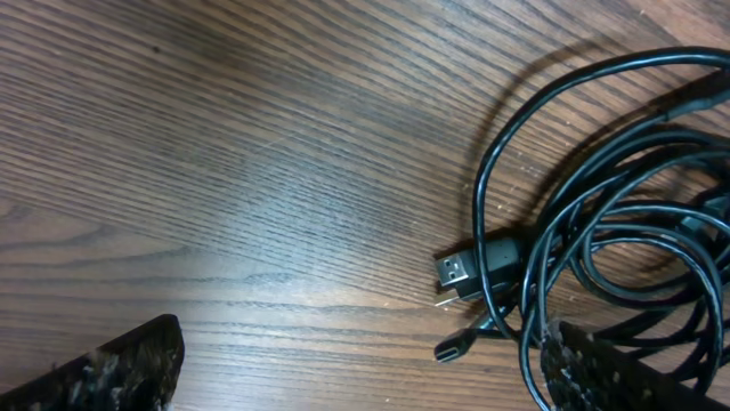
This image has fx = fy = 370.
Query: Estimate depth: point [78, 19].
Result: Around 11.6 centimetres.
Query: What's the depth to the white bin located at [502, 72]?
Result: I can't find the white bin in this picture.
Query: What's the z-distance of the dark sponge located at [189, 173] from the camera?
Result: No dark sponge in view, so I can't say.
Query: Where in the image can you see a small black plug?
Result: [454, 349]
